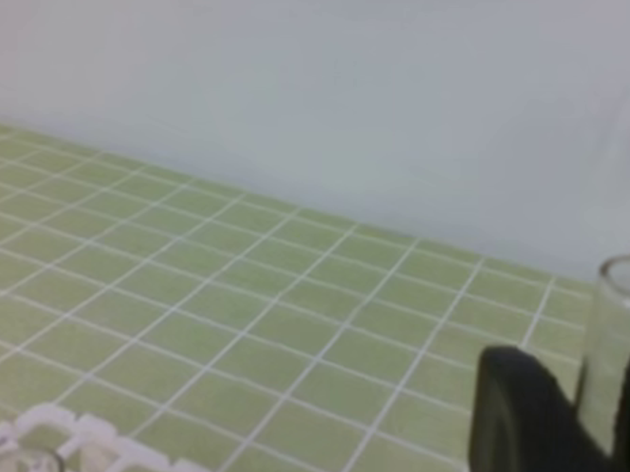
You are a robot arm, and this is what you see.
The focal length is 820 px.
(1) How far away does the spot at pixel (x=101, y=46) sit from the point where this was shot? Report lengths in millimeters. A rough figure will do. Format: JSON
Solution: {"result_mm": 663}
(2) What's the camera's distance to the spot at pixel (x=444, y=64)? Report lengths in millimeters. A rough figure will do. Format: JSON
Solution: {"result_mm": 551}
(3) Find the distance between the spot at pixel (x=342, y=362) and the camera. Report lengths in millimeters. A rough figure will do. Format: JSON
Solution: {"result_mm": 450}
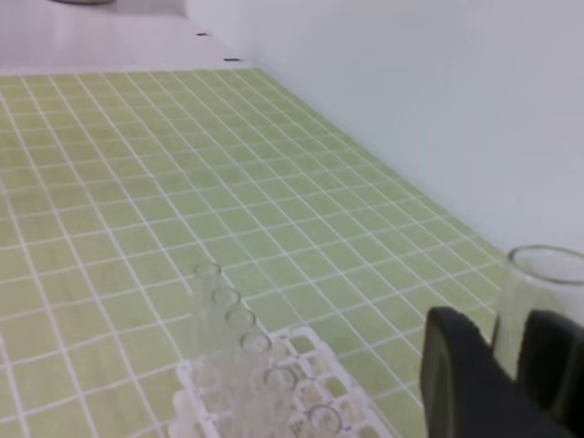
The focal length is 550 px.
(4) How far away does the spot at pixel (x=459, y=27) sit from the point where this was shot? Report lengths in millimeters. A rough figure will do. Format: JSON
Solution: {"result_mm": 663}
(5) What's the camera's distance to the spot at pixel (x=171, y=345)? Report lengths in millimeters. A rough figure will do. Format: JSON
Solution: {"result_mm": 451}
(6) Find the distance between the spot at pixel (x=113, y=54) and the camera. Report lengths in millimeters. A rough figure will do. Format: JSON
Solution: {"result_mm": 982}
